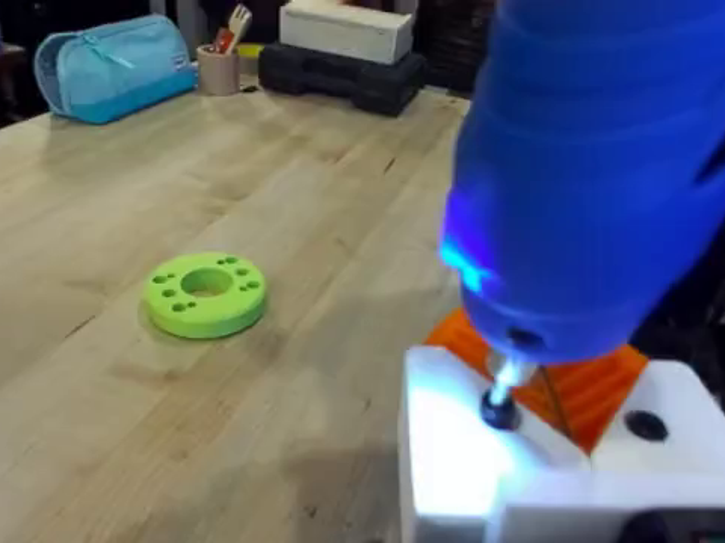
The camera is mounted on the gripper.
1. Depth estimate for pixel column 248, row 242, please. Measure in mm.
approx. 536 mm
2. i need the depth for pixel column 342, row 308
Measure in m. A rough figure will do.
approx. 0.46 m
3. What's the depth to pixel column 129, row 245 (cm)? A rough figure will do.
approx. 51 cm
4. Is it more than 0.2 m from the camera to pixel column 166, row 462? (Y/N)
Y
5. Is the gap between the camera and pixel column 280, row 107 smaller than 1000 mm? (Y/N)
Y
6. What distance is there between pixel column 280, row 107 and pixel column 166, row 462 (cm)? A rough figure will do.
approx. 64 cm
